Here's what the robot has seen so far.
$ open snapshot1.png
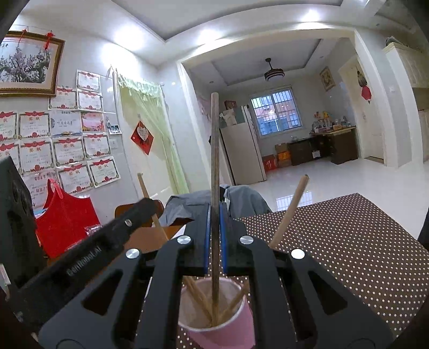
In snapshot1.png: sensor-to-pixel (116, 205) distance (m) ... 1.11
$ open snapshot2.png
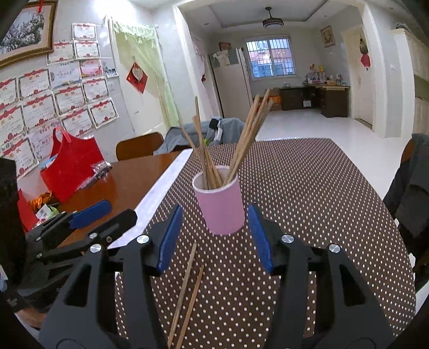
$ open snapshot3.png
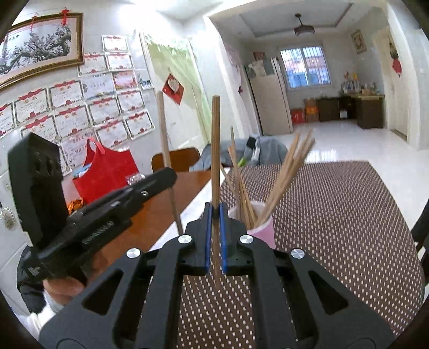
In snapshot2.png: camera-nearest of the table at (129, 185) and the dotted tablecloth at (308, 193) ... dotted tablecloth
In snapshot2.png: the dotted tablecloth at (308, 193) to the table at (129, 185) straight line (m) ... 0.59
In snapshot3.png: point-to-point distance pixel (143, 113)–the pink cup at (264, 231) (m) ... 1.38
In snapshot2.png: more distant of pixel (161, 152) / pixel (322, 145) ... pixel (161, 152)
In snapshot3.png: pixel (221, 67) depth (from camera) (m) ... 1.99
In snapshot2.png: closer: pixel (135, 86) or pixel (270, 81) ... pixel (135, 86)
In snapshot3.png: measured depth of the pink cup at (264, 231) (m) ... 0.24
